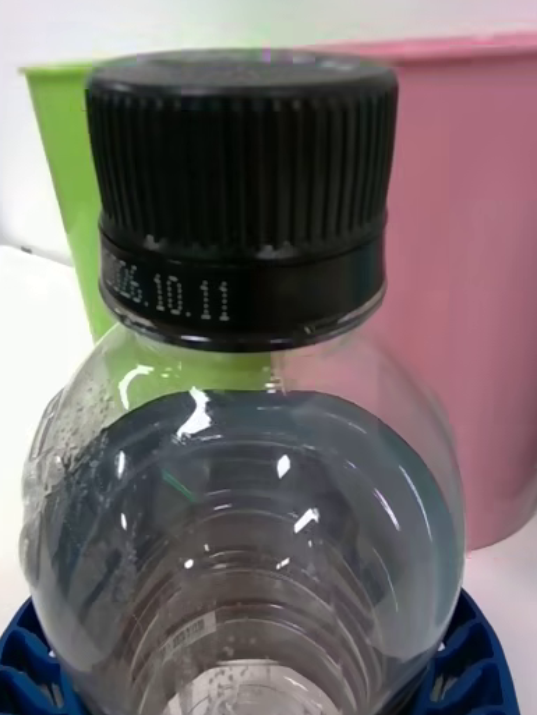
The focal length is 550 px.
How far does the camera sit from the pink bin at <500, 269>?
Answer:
~19.8 centimeters.
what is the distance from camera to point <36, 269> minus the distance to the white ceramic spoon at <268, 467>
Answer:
I can't answer that: there isn't a white ceramic spoon in the photo.
